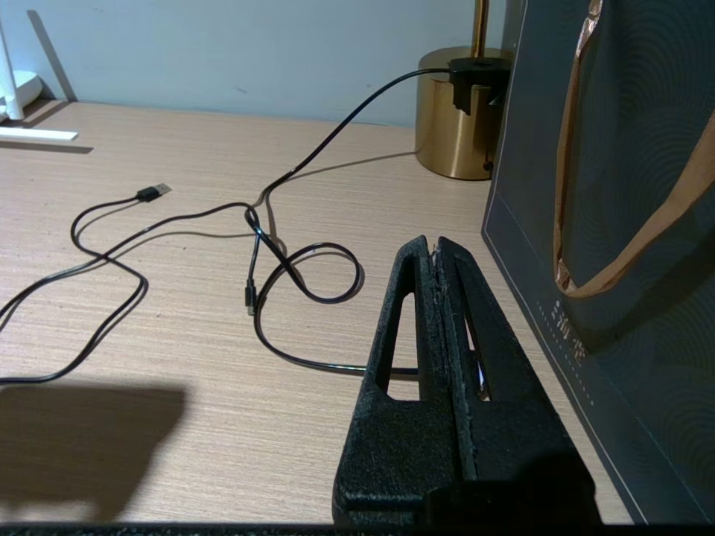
From this vantage point, how far off is point (214, 420)?
(a) 18.3 centimeters
(b) 32.7 centimeters
(b) 32.7 centimeters

For point (693, 33) and point (238, 487), which is farther from the camera?
(a) point (693, 33)
(b) point (238, 487)
(b) point (238, 487)

From where this photo was taken, how far away is point (57, 59)?
(a) 129.3 centimeters
(b) 67.1 centimeters
(b) 67.1 centimeters

How much distance separates the camera from point (214, 210)?
(a) 24.3 centimeters
(b) 50.4 centimeters
(c) 104.2 centimeters
(b) 50.4 centimeters

What depth would a depth sensor at the camera report for point (672, 43)?
(a) 10.5 centimeters
(b) 35.7 centimeters
(c) 19.4 centimeters
(c) 19.4 centimeters

Calculate the distance from point (672, 43) to point (214, 210).
(a) 25.6 centimeters
(b) 41.8 centimeters
(b) 41.8 centimeters

